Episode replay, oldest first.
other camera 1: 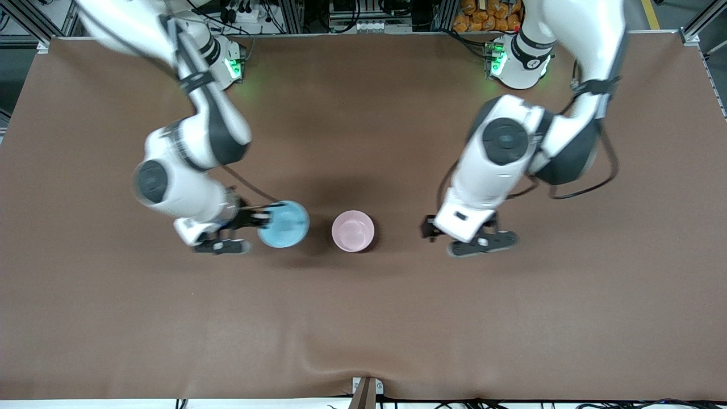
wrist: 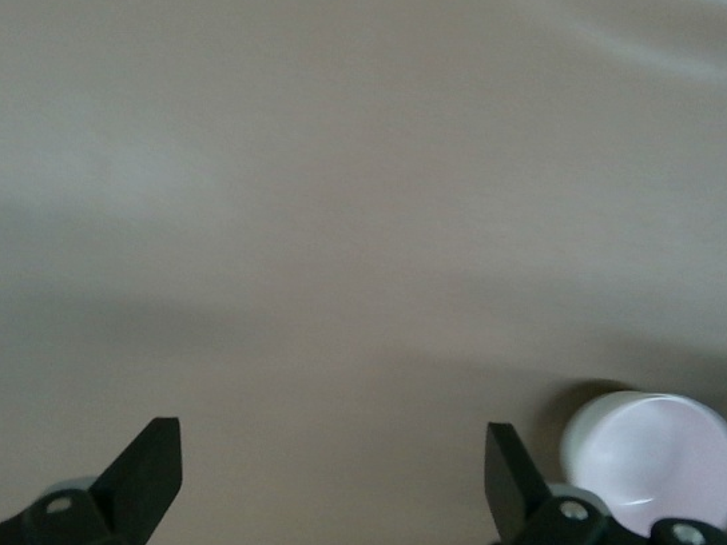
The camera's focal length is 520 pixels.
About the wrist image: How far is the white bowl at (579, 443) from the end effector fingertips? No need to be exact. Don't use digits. eleven inches
